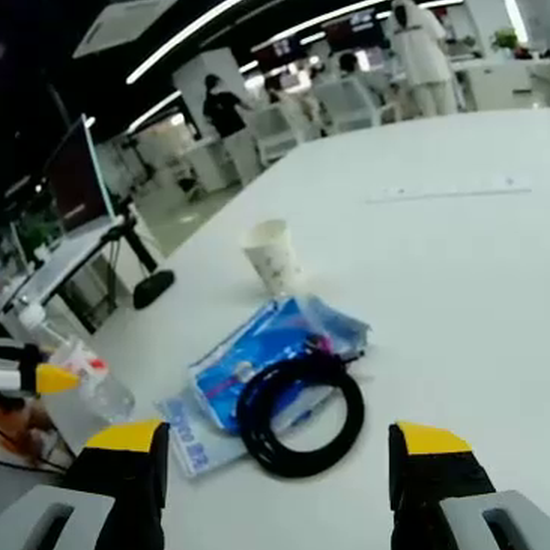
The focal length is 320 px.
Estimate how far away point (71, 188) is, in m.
0.642
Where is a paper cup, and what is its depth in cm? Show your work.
Position in the image: (280, 256)
Endpoints: (253, 265), (294, 251)
Apparent size = sqrt((294 - 253)**2 + (265 - 251)**2) = 43 px
Actual size ~ 5.3 cm
Depth = focal length * actual size / apparent size = 320 * 5.3 / 43 = 39.4 cm
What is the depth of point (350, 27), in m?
2.408
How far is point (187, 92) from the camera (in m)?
4.496
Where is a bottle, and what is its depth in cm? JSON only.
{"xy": [102, 394], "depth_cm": 31.1}
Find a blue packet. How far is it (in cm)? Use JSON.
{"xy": [290, 326], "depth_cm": 30.7}
